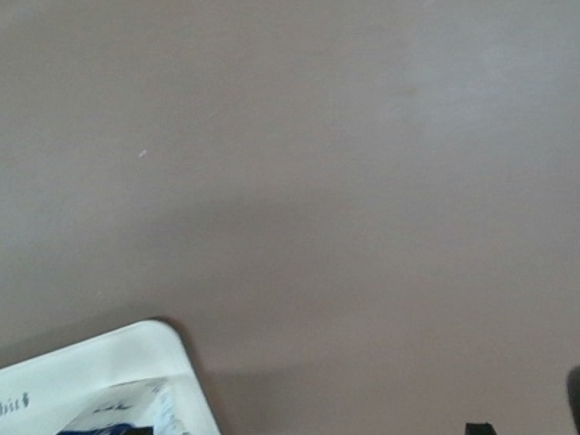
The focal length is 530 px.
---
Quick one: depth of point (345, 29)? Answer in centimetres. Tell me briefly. 52.0 cm, roughly.
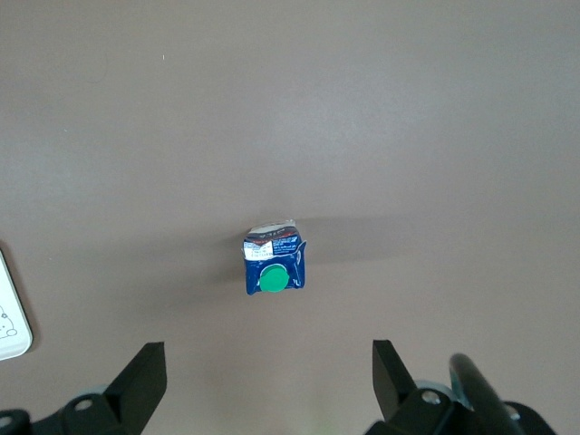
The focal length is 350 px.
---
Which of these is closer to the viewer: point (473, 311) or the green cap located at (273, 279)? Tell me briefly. The green cap located at (273, 279), I think.
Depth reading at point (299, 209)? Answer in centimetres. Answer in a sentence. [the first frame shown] It's roughly 55.1 cm from the lens.
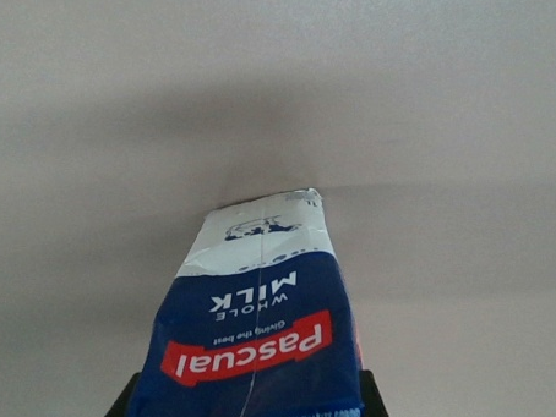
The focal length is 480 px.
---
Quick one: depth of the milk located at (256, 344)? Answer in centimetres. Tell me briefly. Looks like 13.4 cm.
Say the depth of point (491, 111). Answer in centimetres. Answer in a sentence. I'd say 27.6 cm.
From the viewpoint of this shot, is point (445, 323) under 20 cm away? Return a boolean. false
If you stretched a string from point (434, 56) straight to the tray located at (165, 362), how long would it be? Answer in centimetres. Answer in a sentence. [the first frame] I'd say 42.9 cm.
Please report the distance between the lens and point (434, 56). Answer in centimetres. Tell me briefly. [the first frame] Depth: 51.6 cm.
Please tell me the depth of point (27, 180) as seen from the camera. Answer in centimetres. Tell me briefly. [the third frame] Roughly 30.4 cm from the viewpoint.
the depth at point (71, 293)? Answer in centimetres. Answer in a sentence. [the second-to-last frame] It's 61.9 cm away.
